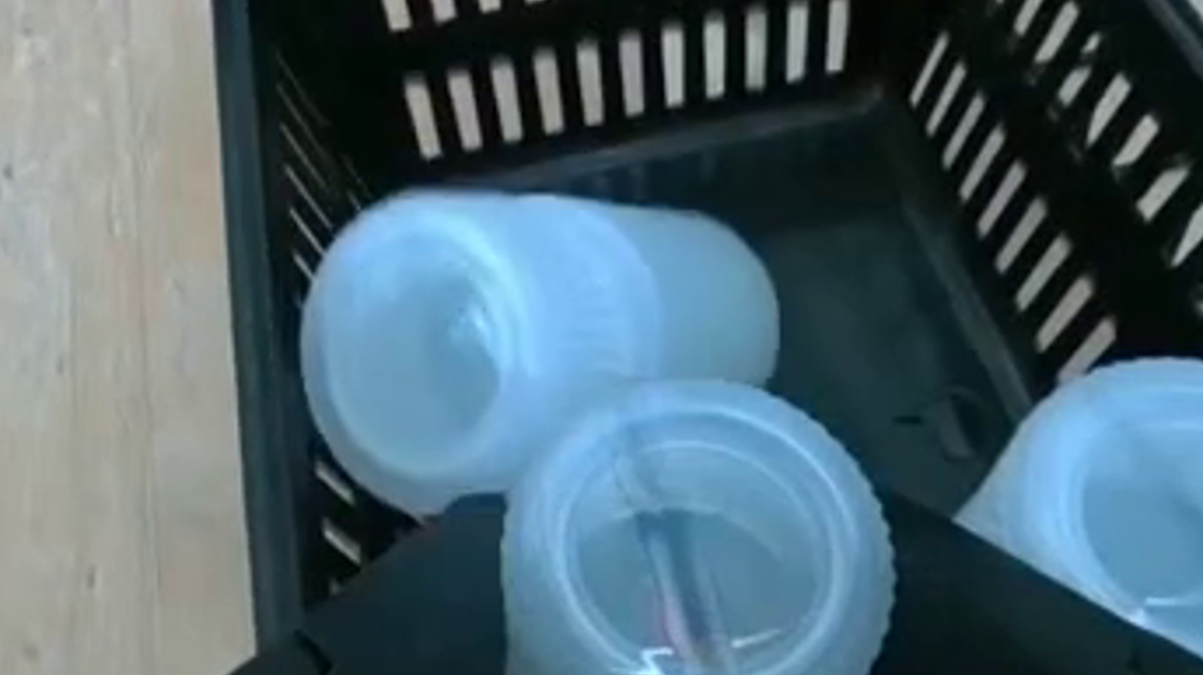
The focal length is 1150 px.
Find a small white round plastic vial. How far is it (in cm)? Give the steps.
Position in the image: (690, 533)
Endpoints: (508, 627), (886, 627)
Apparent size = 886 - 508 = 378 px
Physical size ~ 3.0 cm
Distance from the camera = focal length * physical size / apparent size = 1150 * 3.0 / 378 = 9.1 cm
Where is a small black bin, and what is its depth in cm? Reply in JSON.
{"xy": [785, 8], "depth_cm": 18.6}
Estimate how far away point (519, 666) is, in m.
0.094
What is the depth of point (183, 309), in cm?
18.6
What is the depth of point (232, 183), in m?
0.130
